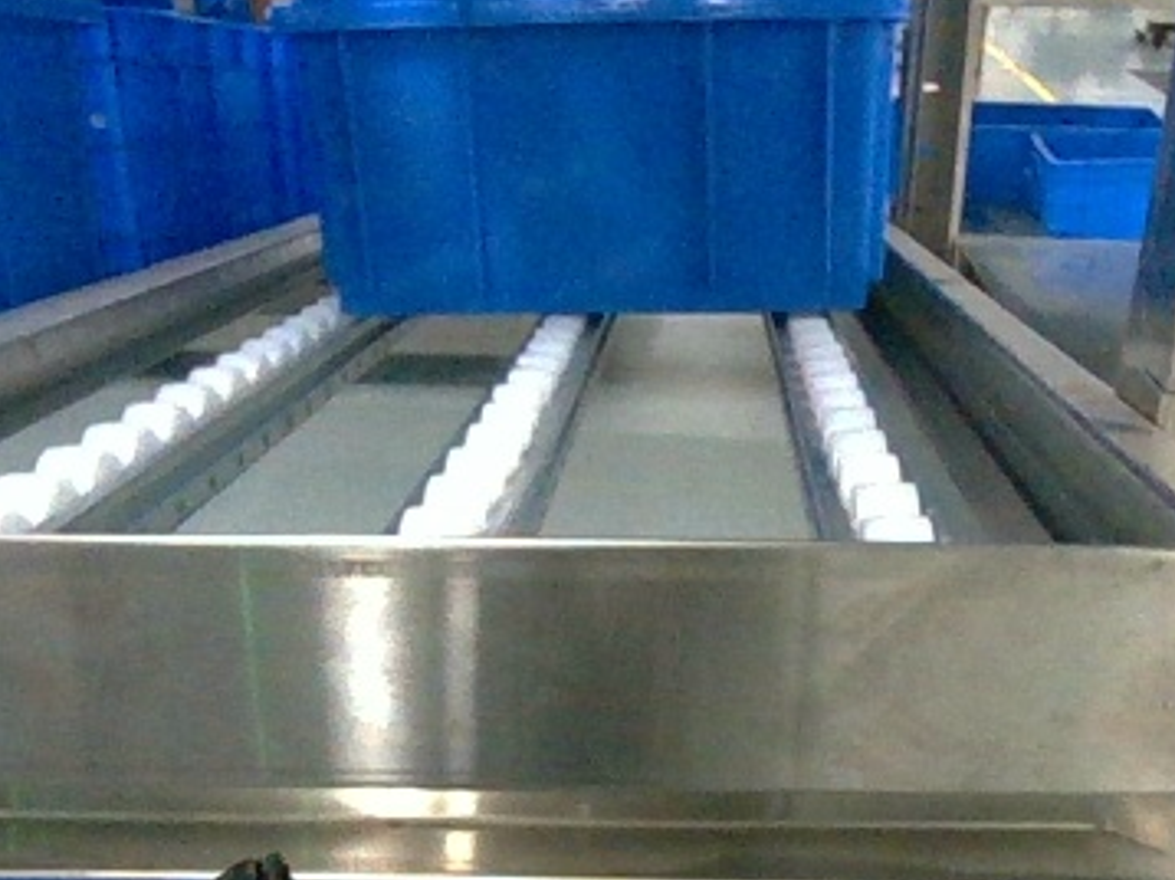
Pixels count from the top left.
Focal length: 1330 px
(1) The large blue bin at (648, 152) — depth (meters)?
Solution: About 0.737m.
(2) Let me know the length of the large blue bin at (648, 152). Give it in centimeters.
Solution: About 31.5cm.
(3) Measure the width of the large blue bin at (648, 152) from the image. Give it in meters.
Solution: About 0.163m.
